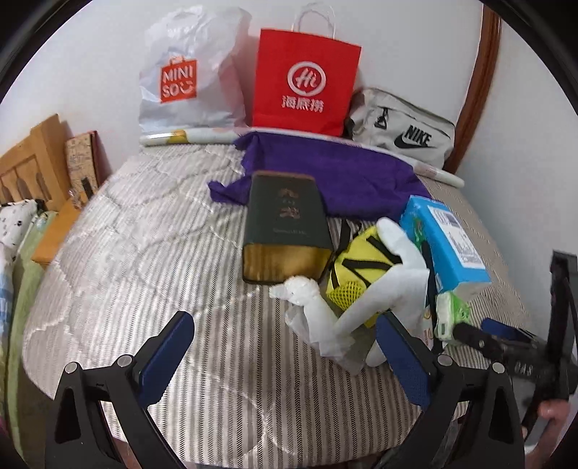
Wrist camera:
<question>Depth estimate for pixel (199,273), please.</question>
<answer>22.1 cm</answer>
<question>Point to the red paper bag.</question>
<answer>(307,87)</answer>
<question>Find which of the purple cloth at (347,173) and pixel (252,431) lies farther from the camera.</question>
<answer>the purple cloth at (347,173)</answer>
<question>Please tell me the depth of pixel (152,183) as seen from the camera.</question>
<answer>31.6 cm</answer>
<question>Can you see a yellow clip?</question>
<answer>no</answer>
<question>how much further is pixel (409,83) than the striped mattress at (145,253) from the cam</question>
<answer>23.2 cm</answer>
